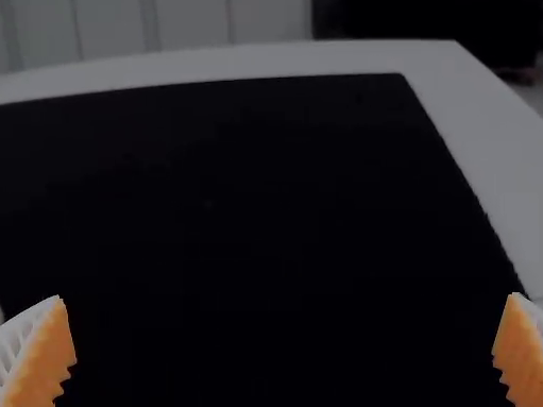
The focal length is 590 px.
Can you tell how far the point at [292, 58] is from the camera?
0.984 metres from the camera.
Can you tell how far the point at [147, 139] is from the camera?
0.683 metres from the camera.
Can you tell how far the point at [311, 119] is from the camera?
0.709 metres from the camera.
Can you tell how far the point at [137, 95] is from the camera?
0.829 metres from the camera.
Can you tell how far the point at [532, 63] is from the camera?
3.010 metres from the camera.
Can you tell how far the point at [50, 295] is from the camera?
0.432 metres from the camera.
